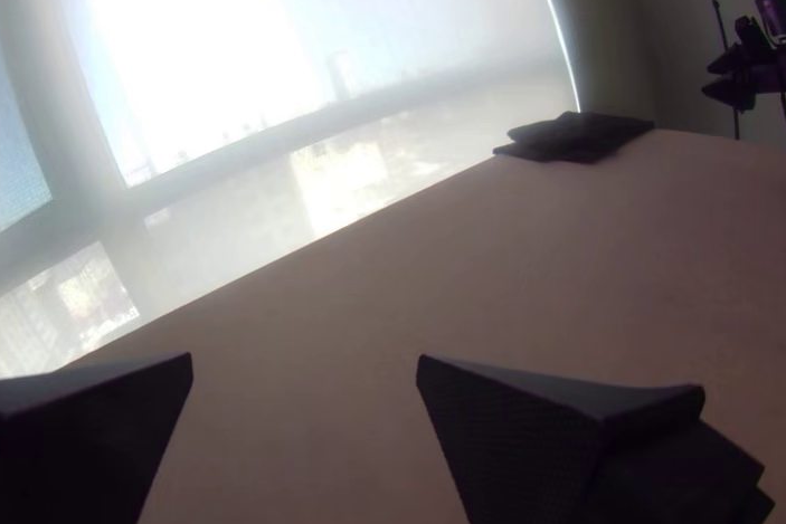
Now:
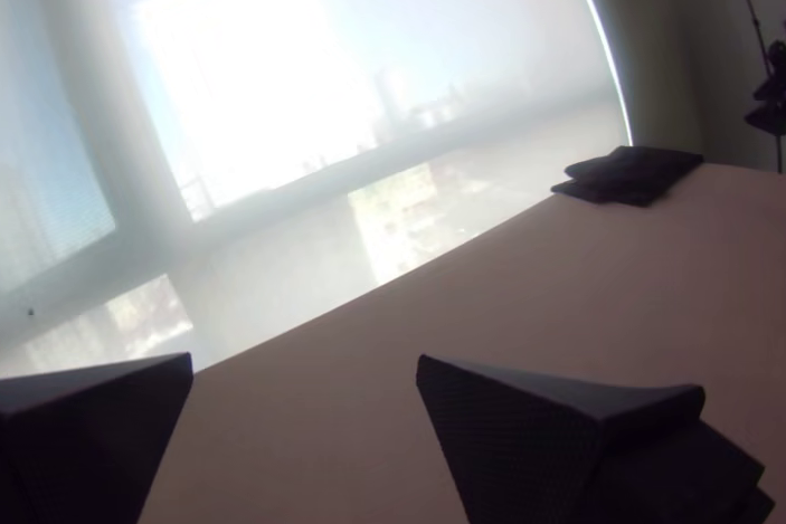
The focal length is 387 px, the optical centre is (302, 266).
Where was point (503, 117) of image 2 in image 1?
[446, 82]
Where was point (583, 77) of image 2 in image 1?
[530, 48]
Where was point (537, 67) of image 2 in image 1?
[483, 35]
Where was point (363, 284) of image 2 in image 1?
[301, 242]
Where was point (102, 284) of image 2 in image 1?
[38, 252]
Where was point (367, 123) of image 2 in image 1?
[304, 84]
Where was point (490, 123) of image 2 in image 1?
[432, 87]
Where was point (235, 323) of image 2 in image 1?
[171, 289]
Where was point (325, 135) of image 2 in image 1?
[261, 96]
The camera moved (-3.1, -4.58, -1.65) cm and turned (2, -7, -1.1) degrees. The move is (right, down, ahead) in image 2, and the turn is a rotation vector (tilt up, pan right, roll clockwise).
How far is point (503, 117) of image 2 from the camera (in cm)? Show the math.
Match in image 1: (446, 82)
Lens distortion: too large to triangulate
Estimated depth ≈ 73.5 cm
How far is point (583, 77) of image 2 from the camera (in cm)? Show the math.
Match in image 1: (530, 48)
Lens distortion: too large to triangulate
Estimated depth ≈ 76.2 cm
